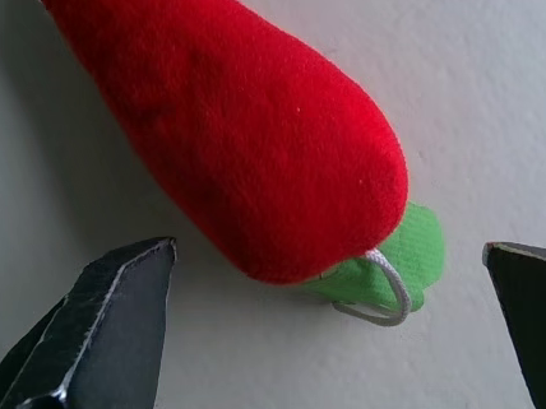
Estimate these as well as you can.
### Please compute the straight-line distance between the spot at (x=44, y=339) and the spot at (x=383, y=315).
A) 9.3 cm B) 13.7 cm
A) 9.3 cm

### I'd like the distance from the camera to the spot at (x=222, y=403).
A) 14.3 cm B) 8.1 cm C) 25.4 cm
A) 14.3 cm

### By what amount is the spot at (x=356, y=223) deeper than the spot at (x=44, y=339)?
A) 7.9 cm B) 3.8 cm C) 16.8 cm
B) 3.8 cm

